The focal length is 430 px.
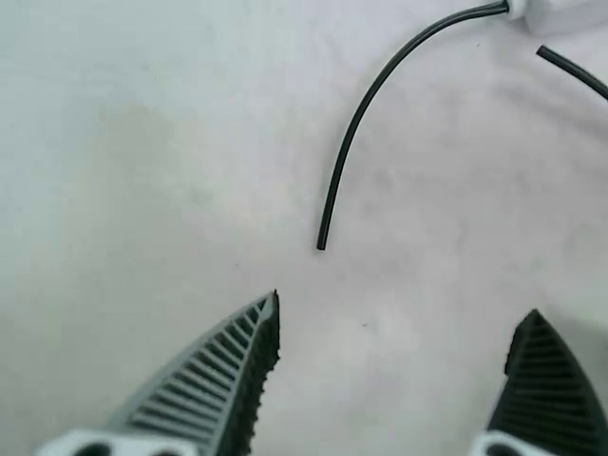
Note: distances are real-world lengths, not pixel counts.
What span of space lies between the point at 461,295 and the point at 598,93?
93mm

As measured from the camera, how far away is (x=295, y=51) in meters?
0.19

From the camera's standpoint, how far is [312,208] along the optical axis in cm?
17.5

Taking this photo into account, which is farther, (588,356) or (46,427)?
(46,427)

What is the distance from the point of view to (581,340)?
0.15 meters

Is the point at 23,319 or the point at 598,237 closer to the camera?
the point at 598,237

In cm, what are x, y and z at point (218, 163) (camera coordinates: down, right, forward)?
(-2.8, -3.7, 18.5)

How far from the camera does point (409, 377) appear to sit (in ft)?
0.52

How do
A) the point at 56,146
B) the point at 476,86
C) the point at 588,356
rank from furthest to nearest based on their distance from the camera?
1. the point at 56,146
2. the point at 476,86
3. the point at 588,356

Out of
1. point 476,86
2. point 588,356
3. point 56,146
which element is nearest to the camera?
point 588,356

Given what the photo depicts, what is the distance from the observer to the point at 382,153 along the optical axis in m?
0.17

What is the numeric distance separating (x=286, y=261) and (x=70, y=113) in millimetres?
126

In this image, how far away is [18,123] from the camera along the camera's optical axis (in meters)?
0.21

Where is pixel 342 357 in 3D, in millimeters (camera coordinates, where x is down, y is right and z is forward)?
(49, 15, 163)

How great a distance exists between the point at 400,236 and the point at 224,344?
0.304 ft

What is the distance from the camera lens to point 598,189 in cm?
15.7

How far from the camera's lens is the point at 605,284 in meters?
0.15

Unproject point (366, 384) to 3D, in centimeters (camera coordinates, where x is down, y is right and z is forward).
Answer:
(5.7, 2.3, 16.0)

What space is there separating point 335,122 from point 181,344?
111 millimetres

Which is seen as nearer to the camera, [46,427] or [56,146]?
[46,427]

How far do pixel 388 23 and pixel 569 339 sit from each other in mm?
142

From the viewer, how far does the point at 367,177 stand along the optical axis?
0.17 meters

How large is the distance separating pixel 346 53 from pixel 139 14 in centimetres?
10.2
